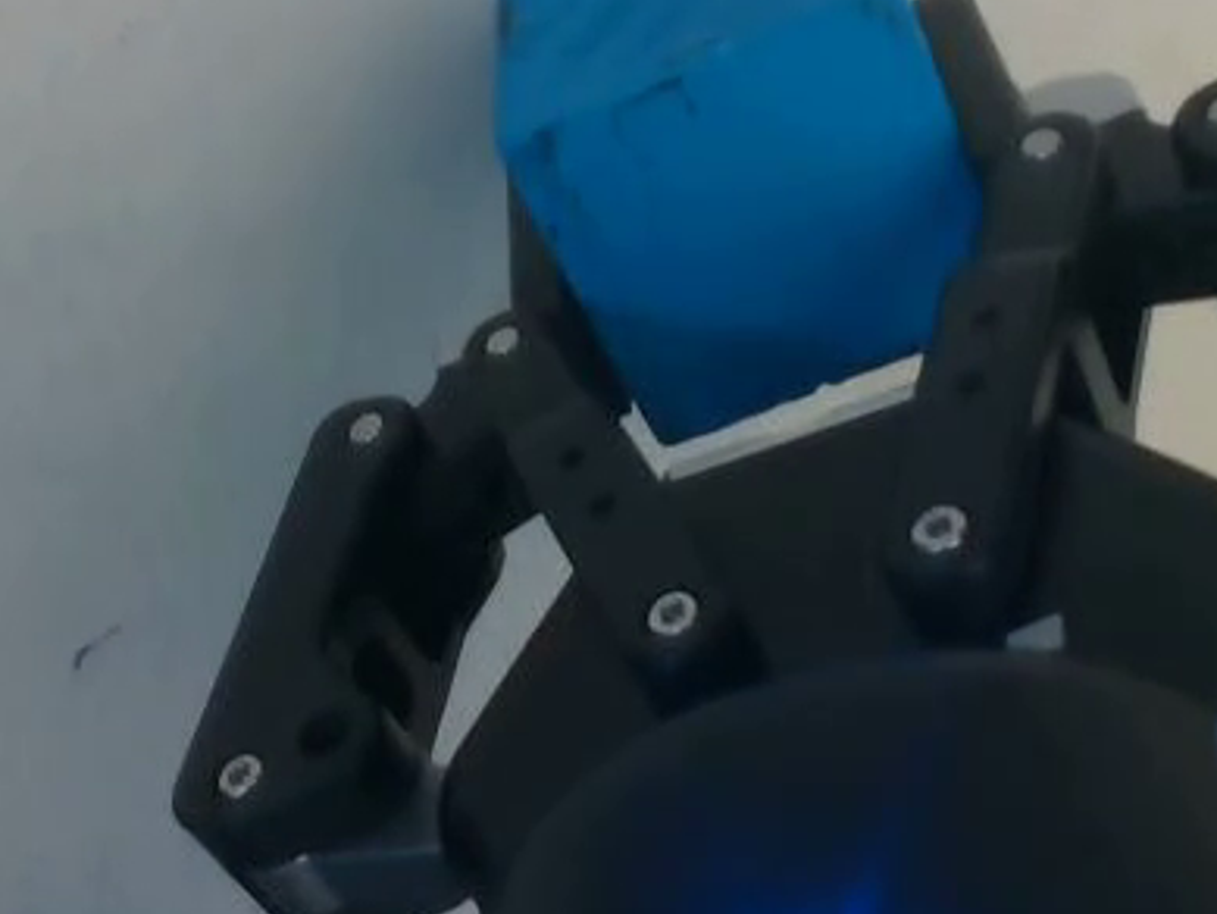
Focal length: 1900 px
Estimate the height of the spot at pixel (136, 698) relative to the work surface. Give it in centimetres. About 0 centimetres
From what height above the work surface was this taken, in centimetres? About 29 centimetres
